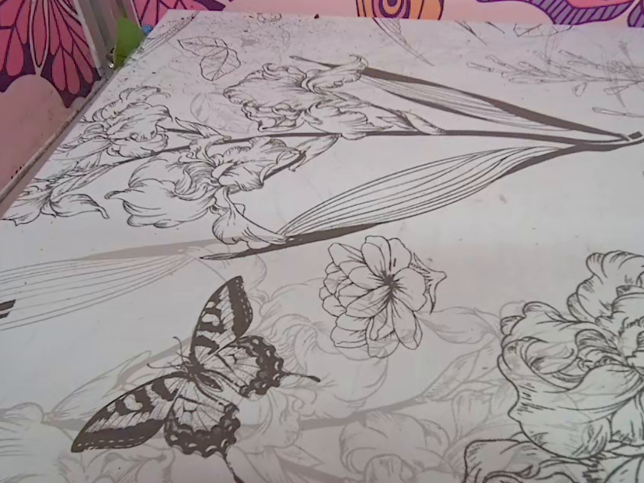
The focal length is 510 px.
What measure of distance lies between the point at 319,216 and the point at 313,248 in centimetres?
2.1

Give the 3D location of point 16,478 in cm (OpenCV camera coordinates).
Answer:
(-10.8, 7.9, 18.2)

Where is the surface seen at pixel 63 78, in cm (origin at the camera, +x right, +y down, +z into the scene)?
(-20.9, -12.3, 43.5)

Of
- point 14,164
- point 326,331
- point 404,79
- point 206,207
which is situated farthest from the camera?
point 14,164

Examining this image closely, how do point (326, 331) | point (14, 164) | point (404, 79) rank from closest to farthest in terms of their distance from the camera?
1. point (326, 331)
2. point (404, 79)
3. point (14, 164)

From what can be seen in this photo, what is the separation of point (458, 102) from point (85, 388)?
25.4 cm

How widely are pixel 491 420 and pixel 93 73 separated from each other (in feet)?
1.431

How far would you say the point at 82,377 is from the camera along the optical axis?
208 millimetres

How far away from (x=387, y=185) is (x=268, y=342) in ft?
0.351

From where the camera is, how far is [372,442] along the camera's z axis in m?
0.181

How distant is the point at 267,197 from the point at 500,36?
0.724 feet

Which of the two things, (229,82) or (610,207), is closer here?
(610,207)

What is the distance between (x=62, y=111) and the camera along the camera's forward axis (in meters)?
0.436

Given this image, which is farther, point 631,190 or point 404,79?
point 404,79

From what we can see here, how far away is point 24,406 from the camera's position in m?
0.201

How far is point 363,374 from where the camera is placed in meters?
0.199

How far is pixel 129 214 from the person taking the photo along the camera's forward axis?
273mm

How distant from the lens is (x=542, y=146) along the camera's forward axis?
289mm

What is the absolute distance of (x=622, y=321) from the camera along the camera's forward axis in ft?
0.680

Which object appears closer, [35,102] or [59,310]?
[59,310]

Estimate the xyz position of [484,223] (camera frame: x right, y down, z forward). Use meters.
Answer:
(0.080, -0.008, 0.251)

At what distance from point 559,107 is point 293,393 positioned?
235 millimetres

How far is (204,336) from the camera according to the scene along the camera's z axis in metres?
0.217
